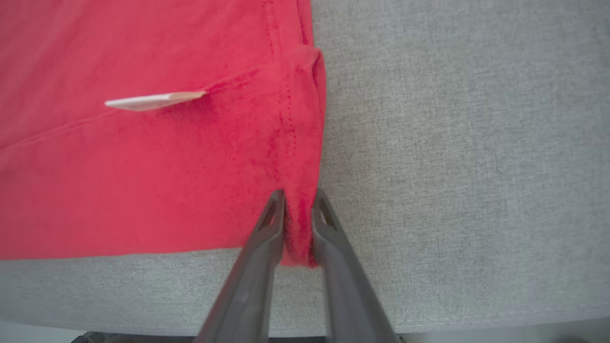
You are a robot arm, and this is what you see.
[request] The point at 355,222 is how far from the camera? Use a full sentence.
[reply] From the viewpoint of this photo, the point at 355,222 is 117 millimeters away.
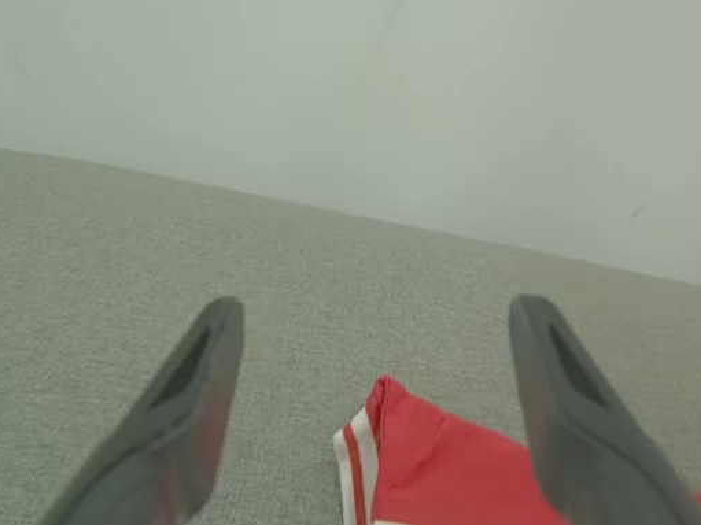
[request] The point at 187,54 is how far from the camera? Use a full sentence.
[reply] From the viewpoint of this photo, the point at 187,54 is 589 millimeters away.
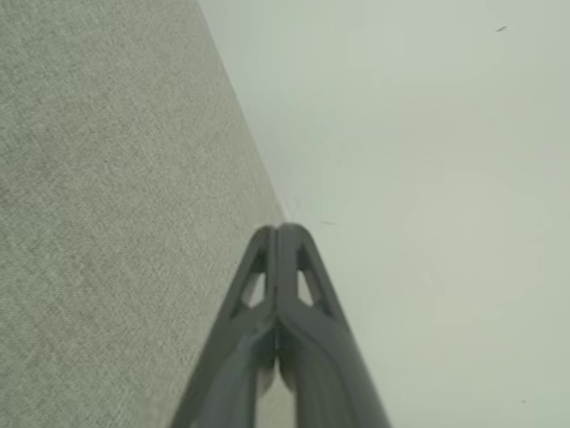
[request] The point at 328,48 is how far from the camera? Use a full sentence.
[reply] From the viewpoint of this photo, the point at 328,48 is 553 millimeters away.
